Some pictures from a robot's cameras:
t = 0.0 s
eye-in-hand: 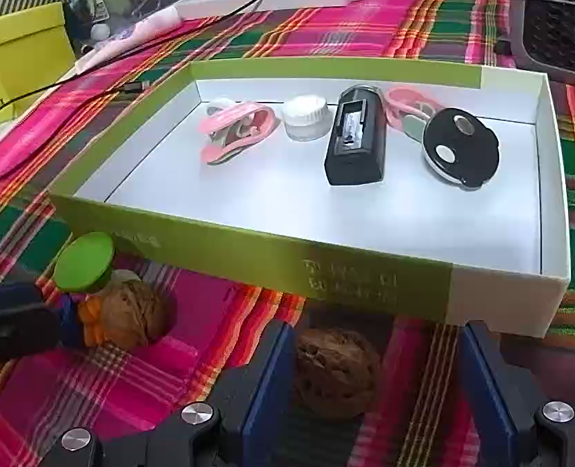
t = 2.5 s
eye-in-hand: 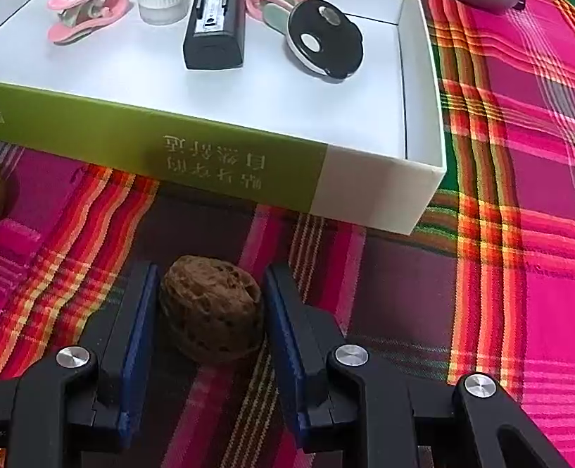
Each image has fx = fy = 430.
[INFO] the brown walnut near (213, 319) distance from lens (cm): 10.5
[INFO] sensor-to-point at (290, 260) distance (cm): 14.3
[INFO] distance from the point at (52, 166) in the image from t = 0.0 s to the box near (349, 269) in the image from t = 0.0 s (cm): 27.9
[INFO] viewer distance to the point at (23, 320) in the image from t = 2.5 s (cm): 11.8
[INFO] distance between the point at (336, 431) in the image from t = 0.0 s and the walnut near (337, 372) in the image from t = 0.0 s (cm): 2.7
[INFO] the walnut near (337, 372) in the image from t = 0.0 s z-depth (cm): 11.7
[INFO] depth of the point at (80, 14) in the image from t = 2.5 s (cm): 18.5
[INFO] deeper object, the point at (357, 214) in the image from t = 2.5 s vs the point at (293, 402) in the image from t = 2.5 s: point at (357, 214) in the image from t = 2.5 s
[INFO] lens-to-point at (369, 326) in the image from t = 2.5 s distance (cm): 13.4
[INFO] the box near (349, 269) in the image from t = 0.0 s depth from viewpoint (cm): 13.8
